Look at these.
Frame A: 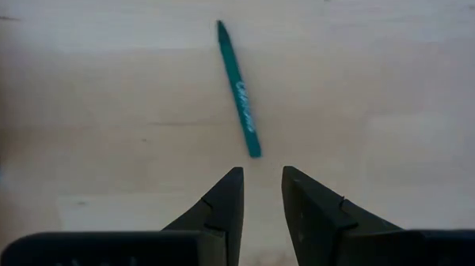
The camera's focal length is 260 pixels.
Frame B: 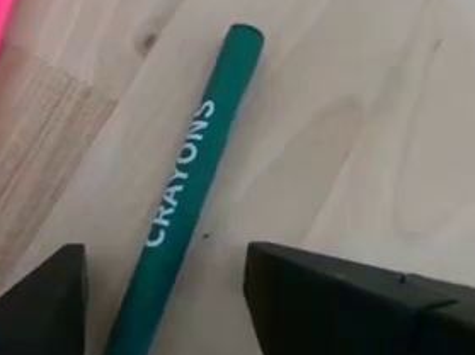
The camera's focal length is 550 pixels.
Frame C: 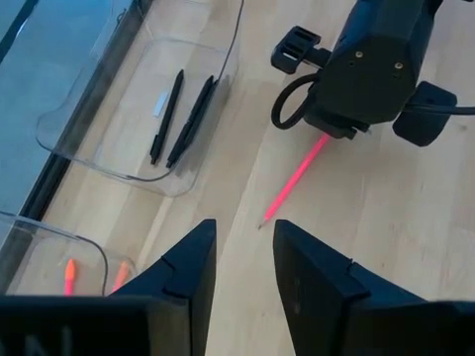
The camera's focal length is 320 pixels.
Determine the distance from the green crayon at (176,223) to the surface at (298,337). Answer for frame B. ~3 cm
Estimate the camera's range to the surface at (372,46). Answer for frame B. ~12 cm
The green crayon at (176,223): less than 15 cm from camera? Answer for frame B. yes
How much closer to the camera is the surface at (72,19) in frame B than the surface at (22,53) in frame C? 157 cm
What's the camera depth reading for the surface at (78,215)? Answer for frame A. ~18 cm
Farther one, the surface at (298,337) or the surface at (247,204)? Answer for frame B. the surface at (247,204)
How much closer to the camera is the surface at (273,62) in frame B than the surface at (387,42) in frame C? 10 cm
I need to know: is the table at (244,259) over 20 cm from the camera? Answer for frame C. yes
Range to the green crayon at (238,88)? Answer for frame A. ~16 cm
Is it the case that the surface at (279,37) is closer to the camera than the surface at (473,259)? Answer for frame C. no
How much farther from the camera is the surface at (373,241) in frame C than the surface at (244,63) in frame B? 27 cm
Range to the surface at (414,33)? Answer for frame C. ~22 cm
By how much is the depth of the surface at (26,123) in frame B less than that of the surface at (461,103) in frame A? 7 cm
